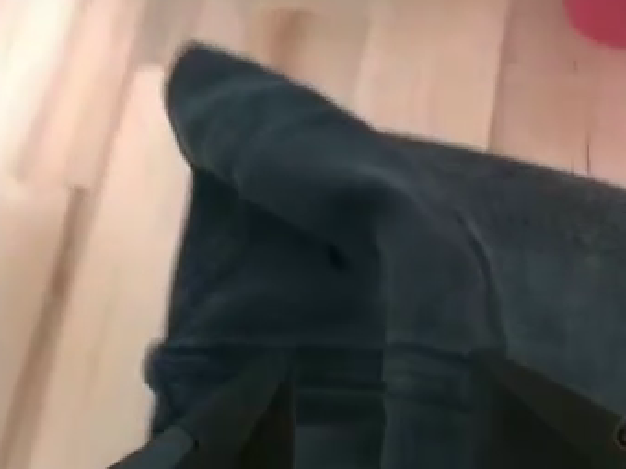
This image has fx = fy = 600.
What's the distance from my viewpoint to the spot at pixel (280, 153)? 16.4 centimeters
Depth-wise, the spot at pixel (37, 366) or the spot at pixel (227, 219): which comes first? The spot at pixel (227, 219)
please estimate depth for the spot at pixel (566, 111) 20.7 centimeters
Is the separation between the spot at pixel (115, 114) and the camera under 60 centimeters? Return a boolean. True
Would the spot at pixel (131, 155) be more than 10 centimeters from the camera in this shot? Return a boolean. True
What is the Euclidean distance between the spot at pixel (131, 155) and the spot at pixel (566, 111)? 16.2 centimeters
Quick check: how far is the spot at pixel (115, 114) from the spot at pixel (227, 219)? 9.4 centimeters
